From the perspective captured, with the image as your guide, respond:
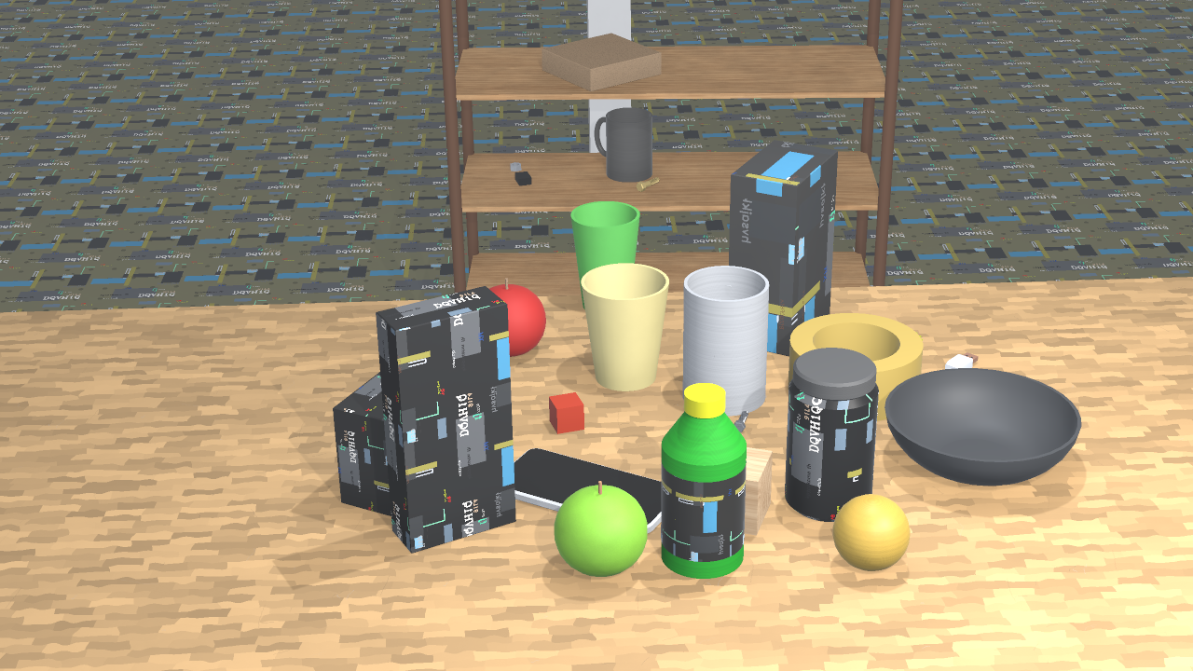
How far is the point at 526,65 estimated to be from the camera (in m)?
3.157

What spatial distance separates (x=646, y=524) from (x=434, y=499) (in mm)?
162

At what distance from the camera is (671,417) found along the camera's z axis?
1.539 metres

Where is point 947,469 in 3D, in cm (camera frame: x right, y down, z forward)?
(27.5, 10.5, 139.5)

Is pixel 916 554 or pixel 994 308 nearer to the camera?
pixel 916 554

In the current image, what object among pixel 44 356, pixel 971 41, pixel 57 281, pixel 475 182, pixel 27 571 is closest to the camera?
pixel 27 571

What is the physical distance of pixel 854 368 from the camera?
1.351m

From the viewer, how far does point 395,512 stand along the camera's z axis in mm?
1364

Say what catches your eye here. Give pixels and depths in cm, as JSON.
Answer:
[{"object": "box", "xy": [447, 417], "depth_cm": 132.1}, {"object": "ball", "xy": [871, 532], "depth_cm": 129.2}]

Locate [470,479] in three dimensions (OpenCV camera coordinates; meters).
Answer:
(-0.096, 0.109, 1.353)

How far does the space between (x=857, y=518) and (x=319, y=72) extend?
4.057 meters

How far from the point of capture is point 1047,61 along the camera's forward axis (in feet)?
16.842

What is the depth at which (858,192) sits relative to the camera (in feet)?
10.328

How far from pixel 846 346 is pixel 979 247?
244.8 cm

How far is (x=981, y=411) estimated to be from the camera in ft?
4.948

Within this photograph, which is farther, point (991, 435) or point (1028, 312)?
point (1028, 312)

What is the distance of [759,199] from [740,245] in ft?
0.166

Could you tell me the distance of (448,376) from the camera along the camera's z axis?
1.307 meters
